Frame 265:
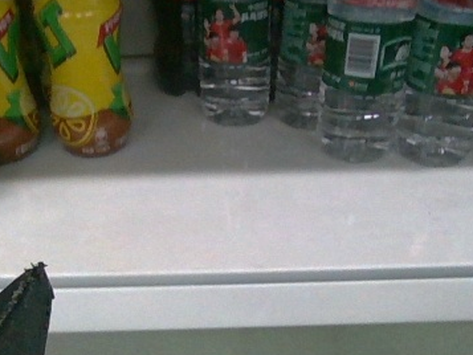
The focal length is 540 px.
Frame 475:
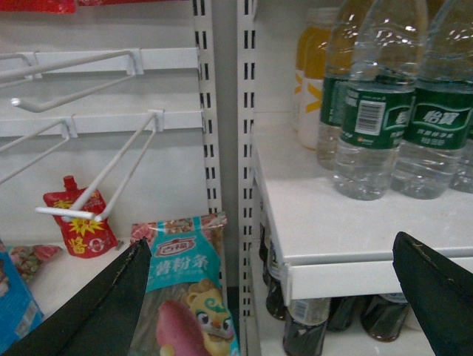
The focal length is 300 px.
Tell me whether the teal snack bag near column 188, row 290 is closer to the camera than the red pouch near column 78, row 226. Yes.
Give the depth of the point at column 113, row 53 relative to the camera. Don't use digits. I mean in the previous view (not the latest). Forty centimetres.
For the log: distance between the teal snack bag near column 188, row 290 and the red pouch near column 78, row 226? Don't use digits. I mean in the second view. Twenty-seven centimetres.
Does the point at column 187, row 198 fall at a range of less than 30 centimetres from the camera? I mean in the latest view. No.
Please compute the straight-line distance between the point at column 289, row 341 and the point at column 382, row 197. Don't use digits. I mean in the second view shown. Twenty-seven centimetres.
